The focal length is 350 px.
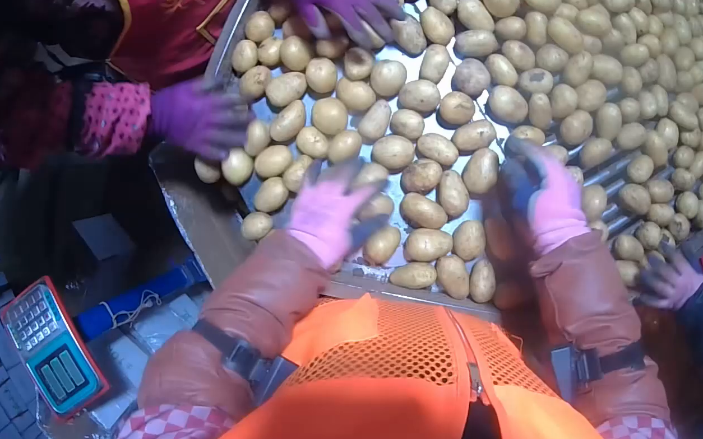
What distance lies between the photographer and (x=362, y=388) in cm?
21.7

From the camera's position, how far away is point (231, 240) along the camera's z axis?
2.655ft

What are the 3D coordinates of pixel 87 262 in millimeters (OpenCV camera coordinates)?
(-1154, 164, 1162)

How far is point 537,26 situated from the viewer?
1.376 feet

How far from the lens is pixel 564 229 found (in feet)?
1.067

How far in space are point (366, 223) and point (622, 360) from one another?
37.7 cm

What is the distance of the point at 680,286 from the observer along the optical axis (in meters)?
0.359

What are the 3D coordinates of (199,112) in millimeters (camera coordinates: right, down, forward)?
(-234, -164, 473)

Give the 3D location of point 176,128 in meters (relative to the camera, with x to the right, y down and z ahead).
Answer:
(-0.274, -0.143, 0.474)

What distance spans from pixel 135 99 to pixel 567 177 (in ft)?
1.865

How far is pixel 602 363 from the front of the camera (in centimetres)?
26.0

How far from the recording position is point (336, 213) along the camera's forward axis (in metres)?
0.462

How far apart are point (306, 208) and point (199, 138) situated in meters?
0.208

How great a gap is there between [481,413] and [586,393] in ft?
0.596

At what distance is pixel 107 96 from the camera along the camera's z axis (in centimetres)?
36.9

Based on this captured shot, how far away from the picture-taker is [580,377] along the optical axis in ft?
0.892

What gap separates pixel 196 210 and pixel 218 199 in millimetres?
74
